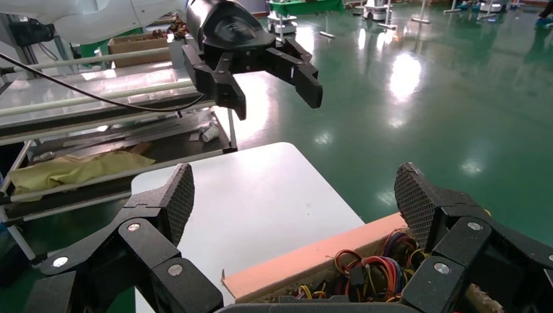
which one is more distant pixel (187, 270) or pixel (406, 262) pixel (406, 262)
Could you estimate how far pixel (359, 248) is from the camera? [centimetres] 42.2
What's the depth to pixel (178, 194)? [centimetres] 12.7
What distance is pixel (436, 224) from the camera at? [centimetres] 11.4
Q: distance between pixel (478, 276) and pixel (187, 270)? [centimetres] 8.8
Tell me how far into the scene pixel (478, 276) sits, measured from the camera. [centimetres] 9.8
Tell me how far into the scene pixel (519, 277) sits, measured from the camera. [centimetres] 9.0
